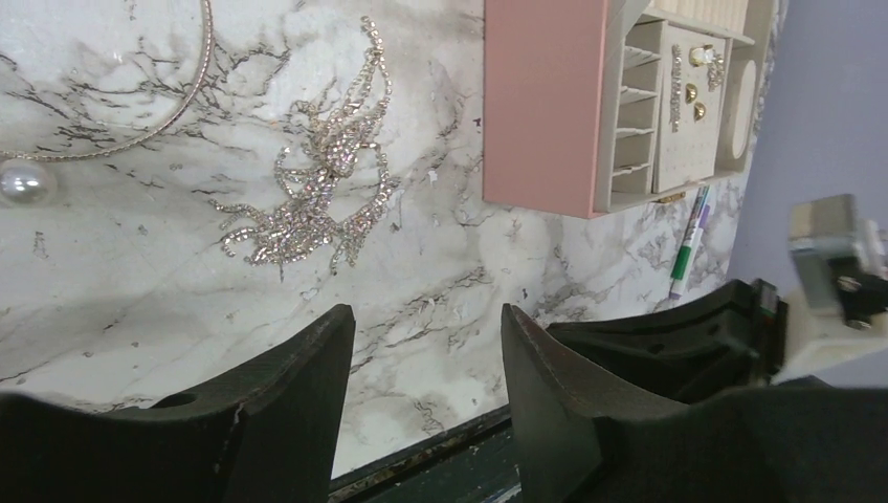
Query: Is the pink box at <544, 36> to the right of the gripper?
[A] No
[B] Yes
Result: B
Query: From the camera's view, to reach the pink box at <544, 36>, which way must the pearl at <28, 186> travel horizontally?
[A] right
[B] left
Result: A
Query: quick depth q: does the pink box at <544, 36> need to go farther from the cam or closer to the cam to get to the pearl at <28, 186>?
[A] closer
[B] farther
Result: A
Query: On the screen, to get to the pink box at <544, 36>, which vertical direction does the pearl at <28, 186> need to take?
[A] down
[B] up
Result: B
